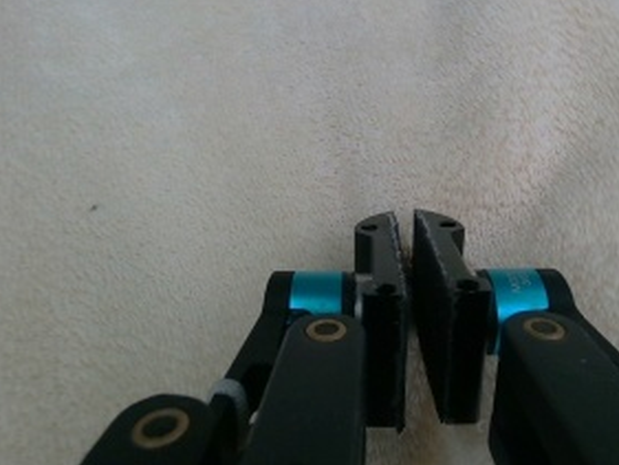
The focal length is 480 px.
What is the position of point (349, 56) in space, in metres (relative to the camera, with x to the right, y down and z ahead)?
(0.015, -0.064, 0.173)

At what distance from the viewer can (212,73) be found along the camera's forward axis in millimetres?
180

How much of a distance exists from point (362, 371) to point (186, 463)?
24 mm

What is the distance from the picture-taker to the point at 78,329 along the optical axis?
15.0 centimetres

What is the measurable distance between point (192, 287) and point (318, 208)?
46mm

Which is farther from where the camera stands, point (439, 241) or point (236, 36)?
point (236, 36)

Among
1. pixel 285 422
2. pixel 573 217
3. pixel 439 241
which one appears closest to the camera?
pixel 285 422

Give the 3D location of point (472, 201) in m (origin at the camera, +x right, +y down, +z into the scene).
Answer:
(0.052, -0.010, 0.147)

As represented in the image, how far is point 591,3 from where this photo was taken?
15.9cm

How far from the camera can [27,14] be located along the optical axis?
196 mm

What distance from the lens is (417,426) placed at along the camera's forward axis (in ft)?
0.370

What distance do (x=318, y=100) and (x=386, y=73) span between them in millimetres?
26

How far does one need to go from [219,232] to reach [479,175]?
0.085m

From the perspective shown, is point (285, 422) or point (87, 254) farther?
point (87, 254)

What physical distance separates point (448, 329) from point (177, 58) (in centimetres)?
15.0

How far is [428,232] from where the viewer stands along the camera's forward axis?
0.099 meters

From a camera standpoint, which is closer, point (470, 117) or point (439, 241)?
point (439, 241)

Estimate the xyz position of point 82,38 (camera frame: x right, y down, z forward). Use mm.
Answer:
(-86, -74, 191)

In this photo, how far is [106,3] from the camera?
0.194 meters

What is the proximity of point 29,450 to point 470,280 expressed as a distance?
13.2cm

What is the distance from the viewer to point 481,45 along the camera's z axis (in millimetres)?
162

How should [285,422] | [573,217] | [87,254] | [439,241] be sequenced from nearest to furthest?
[285,422] < [439,241] < [573,217] < [87,254]

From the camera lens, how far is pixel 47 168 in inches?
6.79
